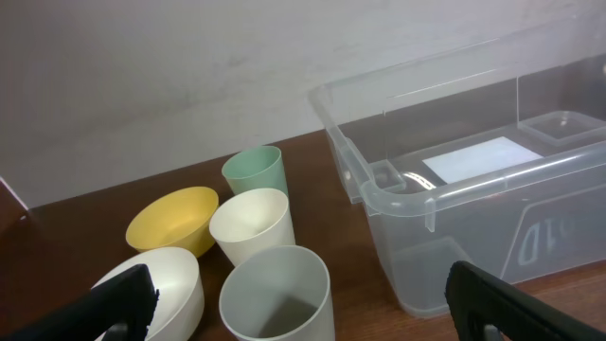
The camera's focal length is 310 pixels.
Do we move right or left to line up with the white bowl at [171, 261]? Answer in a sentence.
Relative to the end effector, the white bowl at [171, 261] falls on the left.
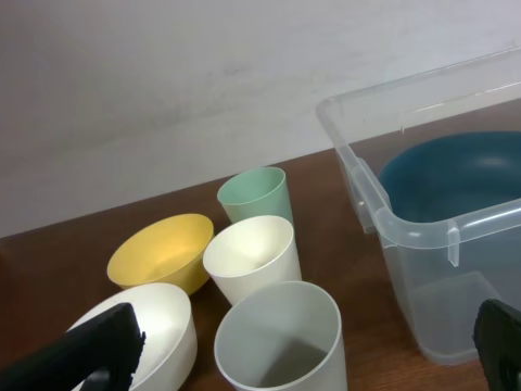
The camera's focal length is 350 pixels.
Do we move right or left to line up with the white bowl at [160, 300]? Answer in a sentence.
Relative to the end effector, the white bowl at [160, 300] falls on the left.
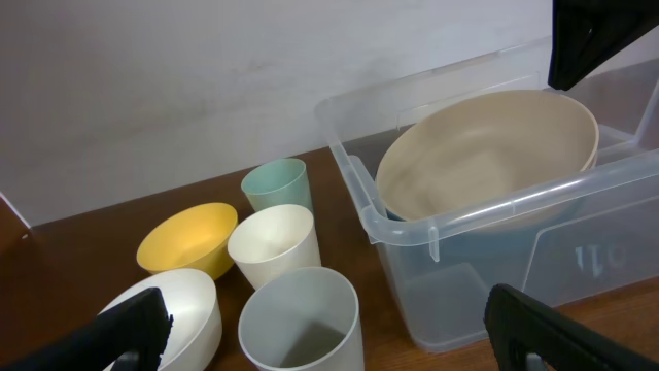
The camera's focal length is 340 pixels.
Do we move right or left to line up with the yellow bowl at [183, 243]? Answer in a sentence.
Relative to the end effector, the yellow bowl at [183, 243] falls on the left.
